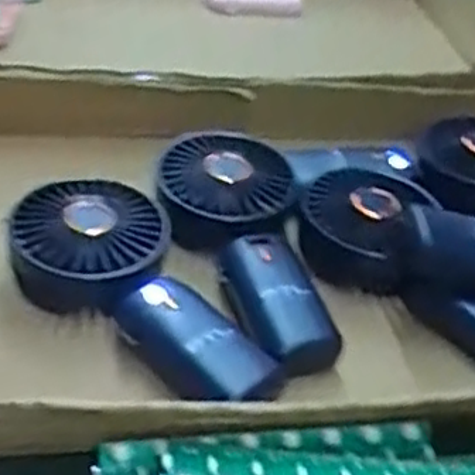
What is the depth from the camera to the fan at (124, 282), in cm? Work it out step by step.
Edge pixels: (13, 207), (285, 380)
Physical size parallel to the image plane ≈ 17.7 cm
Size in the image = √((285 − 13)² + (380 − 207)²) = 322 px
Focal length ≈ 870 px
Depth = focal length × physical size ÷ size in the image = 870 × 17.7 ÷ 322 = 47.8 cm
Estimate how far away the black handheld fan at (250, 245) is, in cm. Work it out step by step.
Edge pixels: (217, 131), (289, 377)
Physical size parallel to the image plane ≈ 15.4 cm
Size in the image = √((289 − 217)² + (377 − 131)²) = 256 px
Depth = focal length × physical size ÷ size in the image = 870 × 15.4 ÷ 256 = 52.3 cm
